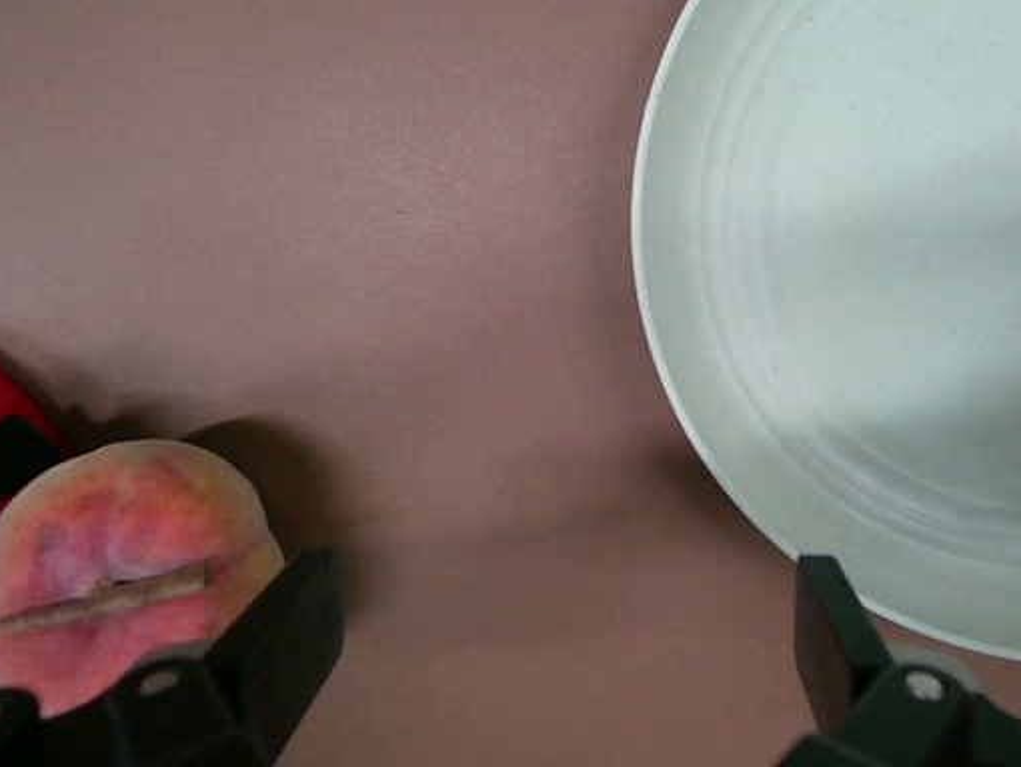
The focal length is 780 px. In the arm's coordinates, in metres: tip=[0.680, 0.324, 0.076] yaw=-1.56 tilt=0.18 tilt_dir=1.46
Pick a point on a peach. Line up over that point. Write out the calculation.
Peach: pixel (137, 547)
Spot straight below the gripper: (633, 459)
Gap right in the picture ≈ -0.125 m
Gap up in the picture ≈ -0.012 m
Picture right, in the arm's axes = (cos(yaw), sin(yaw)) = (cos(-1.56), sin(-1.56)) = (0.011, -1.000)
Picture up, in the arm's axes = (-sin(yaw), cos(yaw)) = (1.000, 0.011)
Move = gap right · picture right + gap up · picture up = -0.125 · (0.011, -1.000) + (-0.012) · (1.000, 0.011) = (-0.013, 0.125) m
New position = tip + move = (0.680, 0.324) + (-0.013, 0.125) = (0.667, 0.449) m
Length of the move = √((-0.013)² + 0.125²) = 0.126 m
Lined up to begin with (within 0.02 m)? 0.126 ≥ 0.02, so no
